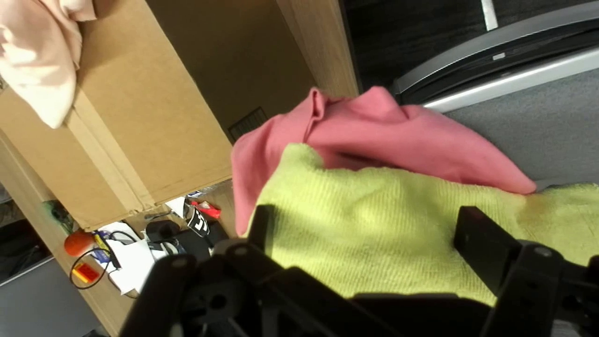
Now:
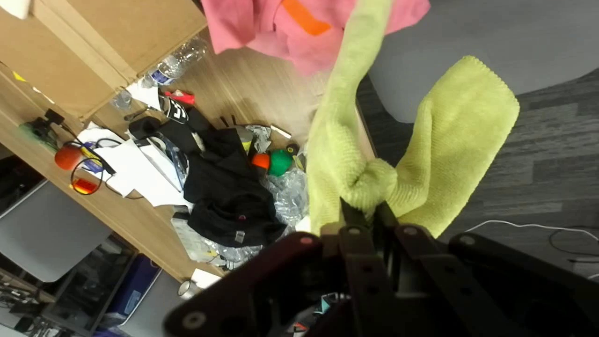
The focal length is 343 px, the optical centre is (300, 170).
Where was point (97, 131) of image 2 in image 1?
[115, 223]
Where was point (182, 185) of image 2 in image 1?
hidden
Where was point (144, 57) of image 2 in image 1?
[167, 188]
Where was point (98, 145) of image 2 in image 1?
[112, 236]
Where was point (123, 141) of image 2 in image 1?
[138, 239]
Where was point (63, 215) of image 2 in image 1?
[56, 297]
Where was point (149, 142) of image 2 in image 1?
[162, 248]
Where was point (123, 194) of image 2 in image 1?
[122, 291]
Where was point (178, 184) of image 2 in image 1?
hidden
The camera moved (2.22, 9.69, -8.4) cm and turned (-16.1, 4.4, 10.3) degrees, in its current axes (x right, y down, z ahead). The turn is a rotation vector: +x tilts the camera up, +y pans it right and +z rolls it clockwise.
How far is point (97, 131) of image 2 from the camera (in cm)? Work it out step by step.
Same point in image 1: (115, 223)
Lens distortion: small
Corrected for the turn = (115, 223) rotated by (16.1, -4.4, -10.3) degrees = (87, 162)
Disparity in y = 162 - 131 = 31 px
Pixels from centre = 162 - 170 = -8 px
Depth = (focal length * move down - pixels from centre * move ahead) / disparity = (343 * 9.69 - (-8) * (-8.4)) / 31 = (3323.67 - 67.2) / 31 = 3256.47 / 31 = 105.0 cm
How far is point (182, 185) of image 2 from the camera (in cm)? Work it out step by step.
Same point in image 1: hidden, so can't triangulate
Depth ≈ 102.9 cm
